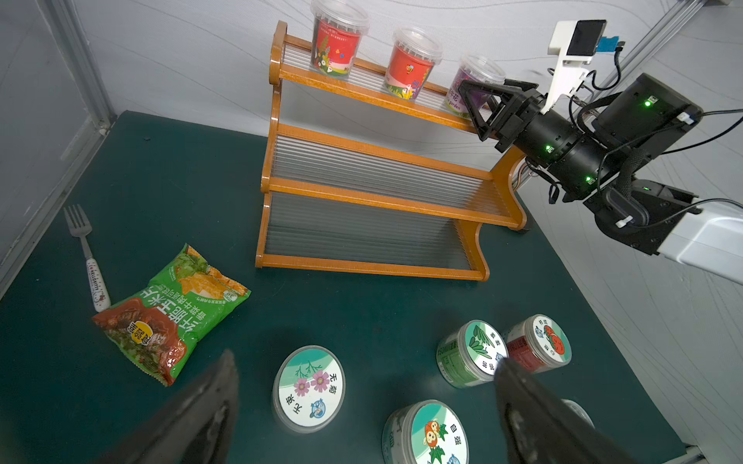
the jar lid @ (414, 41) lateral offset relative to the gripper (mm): 58 to the right
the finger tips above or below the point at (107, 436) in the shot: above
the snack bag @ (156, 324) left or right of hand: left
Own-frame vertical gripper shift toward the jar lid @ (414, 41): up
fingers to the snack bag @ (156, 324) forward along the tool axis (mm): 176
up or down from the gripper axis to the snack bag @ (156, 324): down
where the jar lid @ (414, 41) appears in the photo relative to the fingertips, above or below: above
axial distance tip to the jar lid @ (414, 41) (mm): 320
